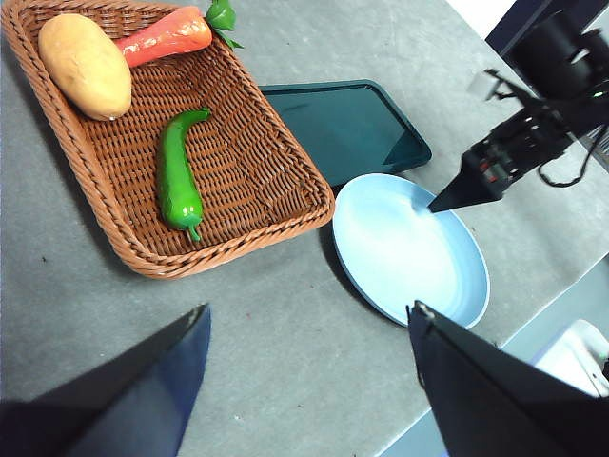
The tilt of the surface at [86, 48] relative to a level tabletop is 19°.
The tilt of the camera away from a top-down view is 43°.
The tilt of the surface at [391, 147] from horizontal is 0°.
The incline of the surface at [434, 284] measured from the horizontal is 0°.
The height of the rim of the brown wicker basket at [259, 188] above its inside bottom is 0.053 m.
